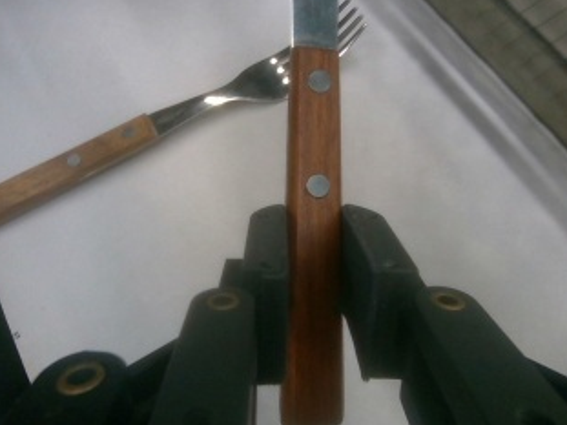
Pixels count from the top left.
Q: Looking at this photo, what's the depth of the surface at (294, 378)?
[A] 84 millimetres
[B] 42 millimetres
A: [A] 84 millimetres
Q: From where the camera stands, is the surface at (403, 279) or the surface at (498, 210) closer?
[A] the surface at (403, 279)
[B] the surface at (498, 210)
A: [A] the surface at (403, 279)
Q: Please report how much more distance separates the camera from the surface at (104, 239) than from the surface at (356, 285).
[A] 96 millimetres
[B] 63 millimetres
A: [A] 96 millimetres
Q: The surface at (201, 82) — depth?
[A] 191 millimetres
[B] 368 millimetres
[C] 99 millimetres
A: [A] 191 millimetres
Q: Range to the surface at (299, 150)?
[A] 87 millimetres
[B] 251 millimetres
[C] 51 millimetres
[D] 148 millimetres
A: [A] 87 millimetres
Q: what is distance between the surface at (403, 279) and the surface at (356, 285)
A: 11 millimetres.
